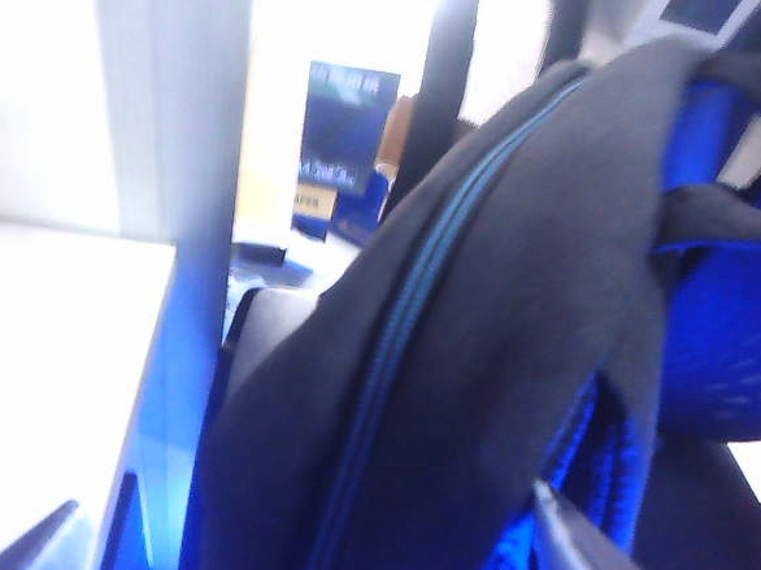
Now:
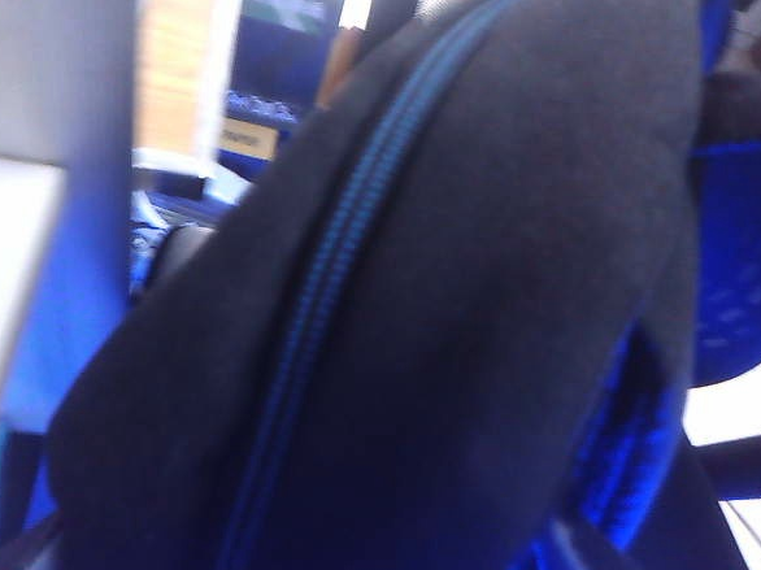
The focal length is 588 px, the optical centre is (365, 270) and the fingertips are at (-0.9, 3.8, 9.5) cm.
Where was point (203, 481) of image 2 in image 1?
[312, 480]
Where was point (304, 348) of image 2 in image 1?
[377, 393]
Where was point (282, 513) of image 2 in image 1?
[367, 505]
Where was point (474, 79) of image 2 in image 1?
[493, 206]
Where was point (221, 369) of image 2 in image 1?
[321, 406]
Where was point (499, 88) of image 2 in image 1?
[510, 212]
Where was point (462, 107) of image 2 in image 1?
[483, 228]
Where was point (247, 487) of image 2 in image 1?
[342, 485]
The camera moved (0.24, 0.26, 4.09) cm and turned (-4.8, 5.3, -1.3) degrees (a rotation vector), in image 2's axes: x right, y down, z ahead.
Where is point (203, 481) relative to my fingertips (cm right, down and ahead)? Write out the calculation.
In image 1: (312, 480)
Lens distortion: small
With the camera's turn undone = (312, 480) rotated by (4.8, -5.3, 1.3) degrees = (254, 426)
Shift in y = 426 − 481 = -55 px
Pixels from centre = 426 − 270 = 156 px
Depth = (focal length × move down − pixels from centre × move ahead) ÷ shift = (588 × 0.26 − 156 × 4.09) ÷ (-55) = (152.88 − 638.04) ÷ (-55) = -485.16 ÷ (-55) = 8.8 cm
Right of the camera = (x − centre x) × depth ÷ focal length = (203 − 365) × 8.8 ÷ 588 = -2.4 cm
Down from the camera = (y − centre y) × depth ÷ focal length = (481 − 270) × 8.8 ÷ 588 = 3.2 cm
From the fingertips = (right, down, depth) − fingertips = (-2.4, 3.2, 8.8) − (-0.9, 3.8, 9.5) = (-1.5, -0.6, -0.7) cm
If I closed now, would that point be between the fingertips? yes
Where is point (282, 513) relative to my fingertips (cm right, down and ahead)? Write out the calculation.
In image 1: (367, 505)
Lens distortion: small
With the camera's turn undone = (367, 505) rotated by (4.8, -5.3, 1.3) degrees = (309, 450)
Shift in y = 450 − 513 = -63 px
Pixels from centre = 450 − 270 = 180 px
Depth = (focal length × move down − pixels from centre × move ahead) ÷ shift = (588 × 0.26 − 180 × 4.09) ÷ (-63) = (152.88 − 736.2) ÷ (-63) = -583.32 ÷ (-63) = 9.3 cm
Right of the camera = (x − centre x) × depth ÷ focal length = (282 − 365) × 9.3 ÷ 588 = -1.3 cm
Down from the camera = (y − centre y) × depth ÷ focal length = (513 − 270) × 9.3 ÷ 588 = 3.8 cm
From the fingertips = (right, down, depth) − fingertips = (-1.3, 3.8, 9.3) − (-0.9, 3.8, 9.5) = (-0.4, 0.0, -0.2) cm
If I closed now, would that point be between the fingertips? yes
